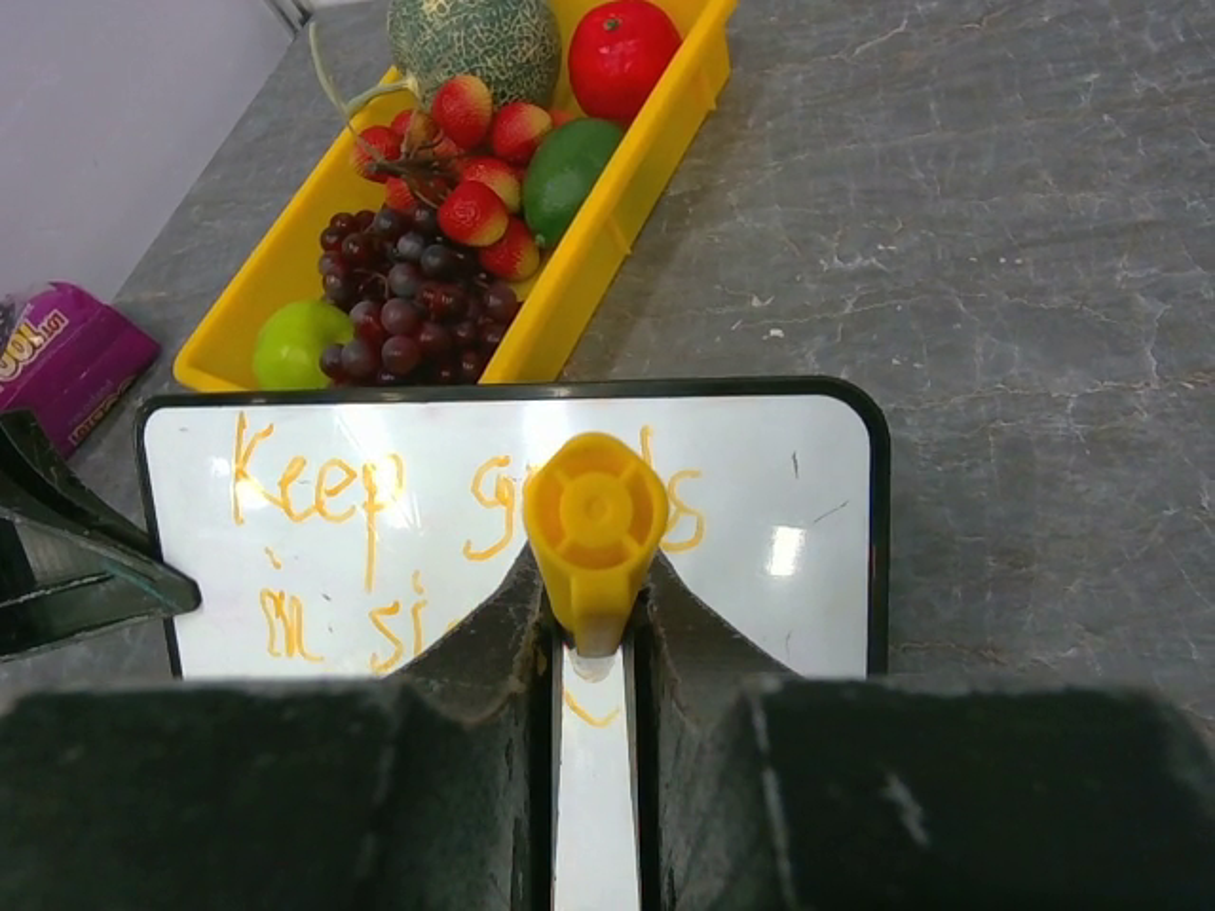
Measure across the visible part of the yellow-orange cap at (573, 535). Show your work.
Real size ≈ 1.3 cm
Edge pixels: (524, 516), (648, 565)
Size in the image = √((648 − 524)² + (565 − 516)²) = 133 px
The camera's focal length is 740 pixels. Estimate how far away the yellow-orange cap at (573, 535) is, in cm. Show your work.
Depth = focal length × real size ÷ size in the image = 740 × 1.3 ÷ 133 = 7.2 cm
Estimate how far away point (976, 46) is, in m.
0.44
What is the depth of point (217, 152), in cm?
72.2
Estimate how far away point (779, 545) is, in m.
0.23
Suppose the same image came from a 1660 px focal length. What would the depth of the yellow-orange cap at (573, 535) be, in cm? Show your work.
Depth = focal length × real size ÷ size in the image = 1660 × 1.3 ÷ 133 = 16.2 cm
